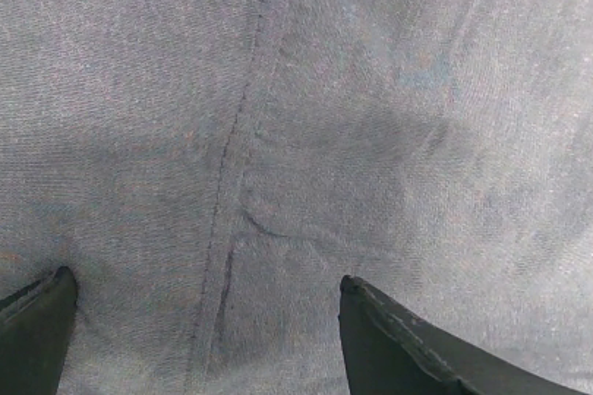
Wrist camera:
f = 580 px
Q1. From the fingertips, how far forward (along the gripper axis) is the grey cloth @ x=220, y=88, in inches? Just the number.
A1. 1.3

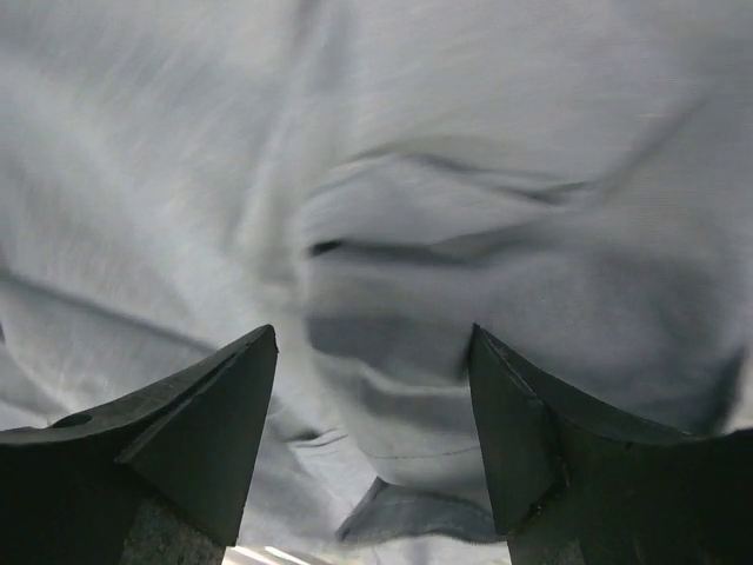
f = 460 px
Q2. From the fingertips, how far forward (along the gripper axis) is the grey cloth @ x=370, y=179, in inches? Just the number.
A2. 1.6

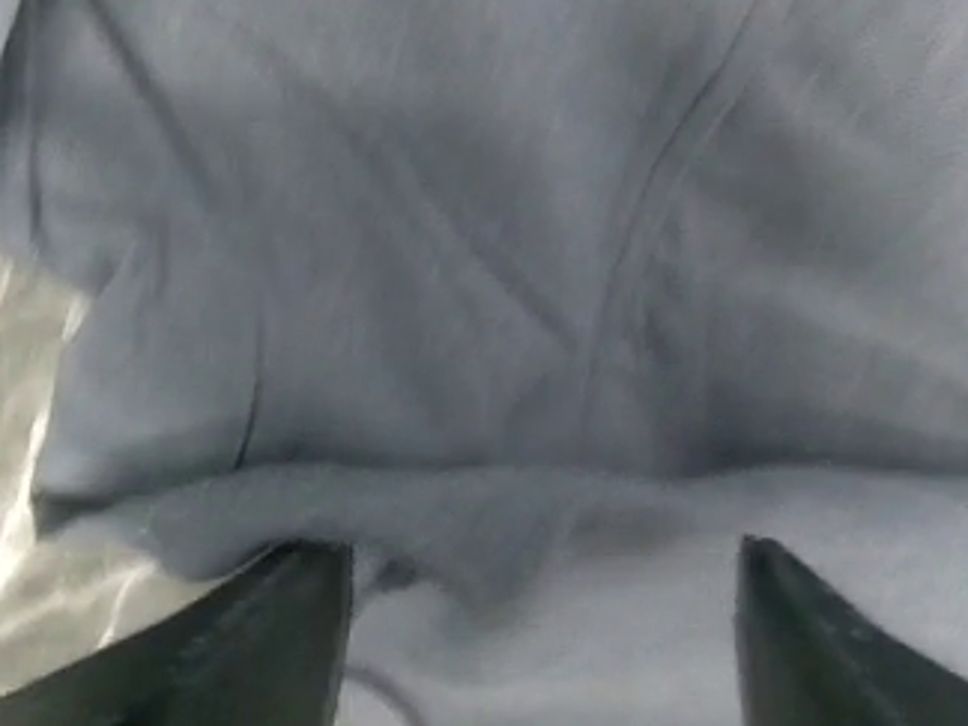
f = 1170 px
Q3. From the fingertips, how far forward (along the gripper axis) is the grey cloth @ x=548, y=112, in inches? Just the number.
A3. 2.2

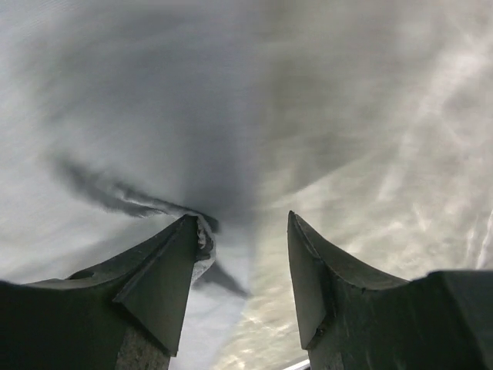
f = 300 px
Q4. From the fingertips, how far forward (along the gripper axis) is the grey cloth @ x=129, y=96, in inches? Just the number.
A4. 0.9

